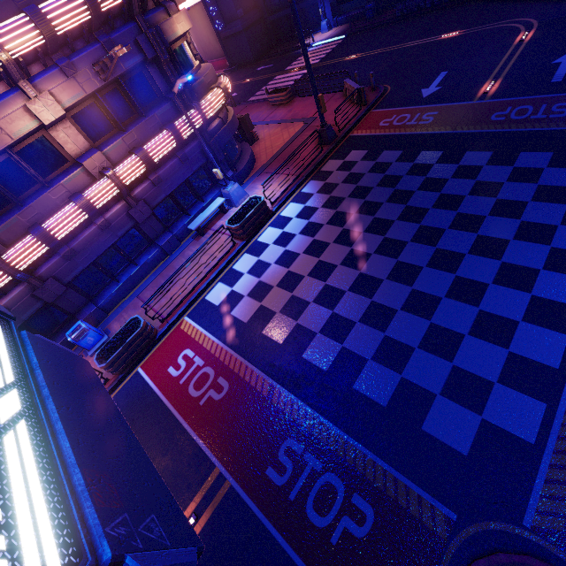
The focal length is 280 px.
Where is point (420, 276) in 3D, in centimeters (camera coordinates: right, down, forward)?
(440, -21, 905)

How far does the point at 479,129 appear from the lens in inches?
490

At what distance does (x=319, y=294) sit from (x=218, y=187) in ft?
33.0

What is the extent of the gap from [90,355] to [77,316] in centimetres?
224

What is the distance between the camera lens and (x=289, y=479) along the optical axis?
693 centimetres

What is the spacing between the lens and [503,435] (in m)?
5.99

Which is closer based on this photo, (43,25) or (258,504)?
(258,504)

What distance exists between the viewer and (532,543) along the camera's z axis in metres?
4.98

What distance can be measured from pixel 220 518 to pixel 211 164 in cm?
1554

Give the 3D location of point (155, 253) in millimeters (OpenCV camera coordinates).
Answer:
(-6622, -1535, 14664)

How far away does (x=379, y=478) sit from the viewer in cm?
630

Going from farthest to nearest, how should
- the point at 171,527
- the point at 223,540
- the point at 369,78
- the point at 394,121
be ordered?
the point at 369,78 → the point at 394,121 → the point at 223,540 → the point at 171,527

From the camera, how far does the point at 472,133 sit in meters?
12.4

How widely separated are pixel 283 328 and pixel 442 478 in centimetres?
566

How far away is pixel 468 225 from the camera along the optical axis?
958cm

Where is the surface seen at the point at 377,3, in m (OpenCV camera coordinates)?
(9.79, -29.08, 29.41)

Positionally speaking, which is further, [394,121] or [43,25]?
[394,121]

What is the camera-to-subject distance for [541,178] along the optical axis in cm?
966

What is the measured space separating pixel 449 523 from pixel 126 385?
1070 cm

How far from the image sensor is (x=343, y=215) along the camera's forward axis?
1226cm

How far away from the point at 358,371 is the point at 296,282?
4.17m

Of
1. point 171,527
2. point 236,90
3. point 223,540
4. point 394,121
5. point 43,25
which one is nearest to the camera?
point 171,527

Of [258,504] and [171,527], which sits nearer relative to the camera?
[171,527]
